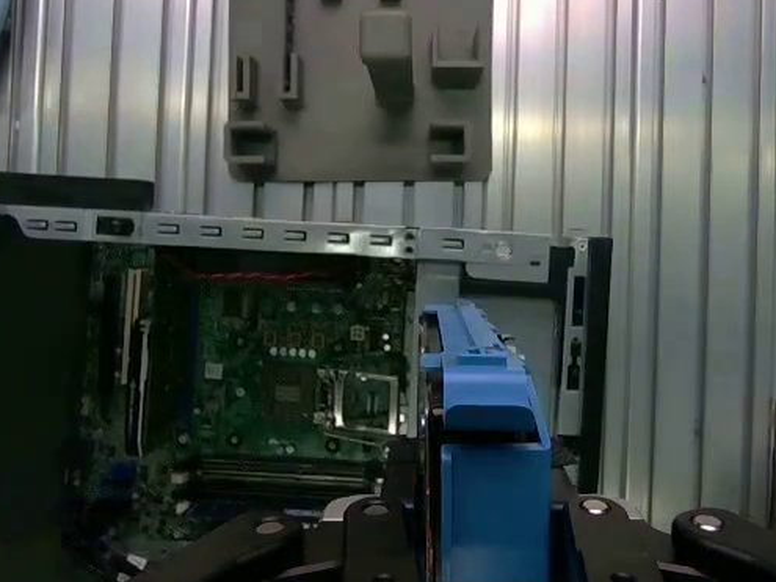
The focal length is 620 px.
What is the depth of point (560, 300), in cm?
33.4
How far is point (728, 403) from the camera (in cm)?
50.1
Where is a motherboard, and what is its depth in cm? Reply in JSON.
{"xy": [243, 386], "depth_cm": 47.3}
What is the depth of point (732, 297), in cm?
50.3
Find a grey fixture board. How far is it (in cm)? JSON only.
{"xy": [391, 44], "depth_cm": 35.4}
